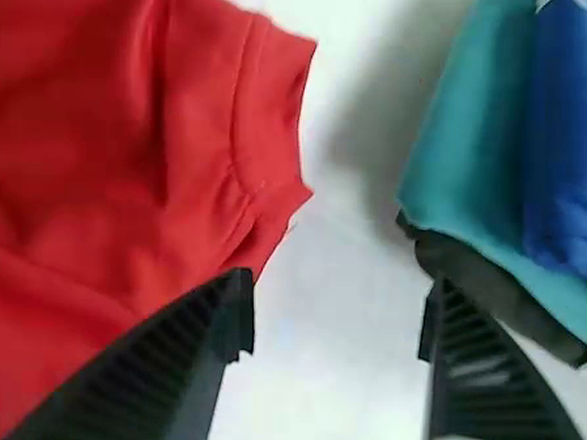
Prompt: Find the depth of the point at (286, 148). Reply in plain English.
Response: Along the camera's viewing axis, the point at (286, 148) is 232 millimeters out.

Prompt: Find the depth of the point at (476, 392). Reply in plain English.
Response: Along the camera's viewing axis, the point at (476, 392) is 92 millimeters out.

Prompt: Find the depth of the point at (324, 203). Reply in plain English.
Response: Along the camera's viewing axis, the point at (324, 203) is 235 millimeters out.

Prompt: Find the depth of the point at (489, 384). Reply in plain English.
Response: Along the camera's viewing axis, the point at (489, 384) is 94 millimeters out.

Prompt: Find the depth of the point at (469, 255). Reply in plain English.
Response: Along the camera's viewing axis, the point at (469, 255) is 199 millimeters out.

